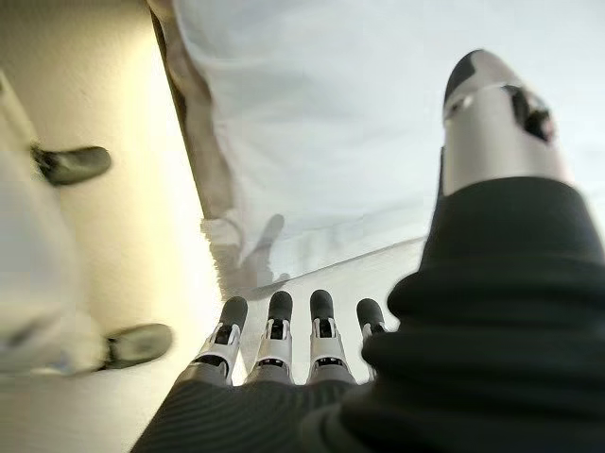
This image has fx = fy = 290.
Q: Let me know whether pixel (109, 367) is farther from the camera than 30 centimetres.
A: Yes
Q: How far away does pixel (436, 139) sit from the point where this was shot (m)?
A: Roughly 0.316 metres from the viewpoint.
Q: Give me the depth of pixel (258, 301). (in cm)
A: The depth is 36.4 centimetres.
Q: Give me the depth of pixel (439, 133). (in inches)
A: Roughly 12.6 inches.
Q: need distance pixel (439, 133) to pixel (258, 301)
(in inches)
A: approx 11.2 inches
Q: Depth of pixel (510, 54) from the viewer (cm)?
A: Around 40.4 centimetres.
